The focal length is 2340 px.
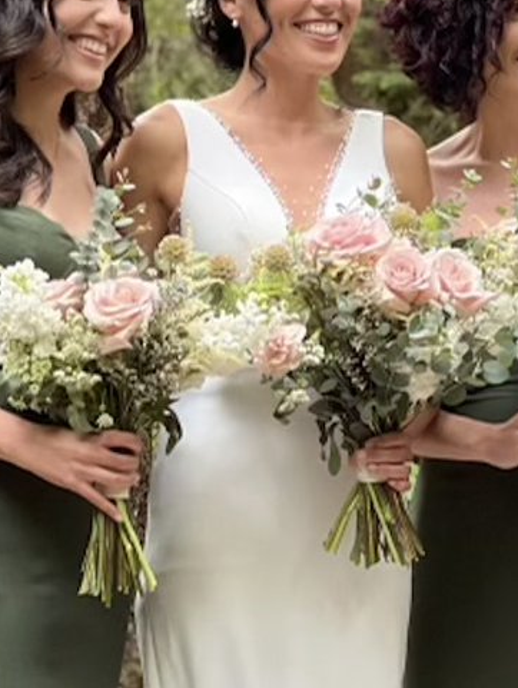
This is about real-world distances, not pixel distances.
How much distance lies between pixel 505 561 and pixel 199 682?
57cm

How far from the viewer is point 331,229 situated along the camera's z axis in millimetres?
3536

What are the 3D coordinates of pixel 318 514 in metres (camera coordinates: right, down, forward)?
(0.10, 0.28, 3.84)

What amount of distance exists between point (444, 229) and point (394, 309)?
0.37 meters

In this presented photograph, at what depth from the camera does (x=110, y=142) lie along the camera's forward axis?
3.95 m

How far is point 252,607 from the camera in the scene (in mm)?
3812

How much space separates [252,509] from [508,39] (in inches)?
37.3

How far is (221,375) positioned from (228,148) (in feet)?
1.84

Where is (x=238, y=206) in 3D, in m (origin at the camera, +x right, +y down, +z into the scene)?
(-0.03, -0.23, 3.96)

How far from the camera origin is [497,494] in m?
3.99

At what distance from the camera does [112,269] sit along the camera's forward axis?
3.37m

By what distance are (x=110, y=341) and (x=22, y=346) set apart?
0.49ft

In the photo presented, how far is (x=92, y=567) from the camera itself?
3.52 metres

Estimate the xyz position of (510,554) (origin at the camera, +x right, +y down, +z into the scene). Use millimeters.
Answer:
(428, 358, 3969)

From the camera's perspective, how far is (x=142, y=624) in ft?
12.8

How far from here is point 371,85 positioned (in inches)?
263

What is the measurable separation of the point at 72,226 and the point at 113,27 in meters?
0.32

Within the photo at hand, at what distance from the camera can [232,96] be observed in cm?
413
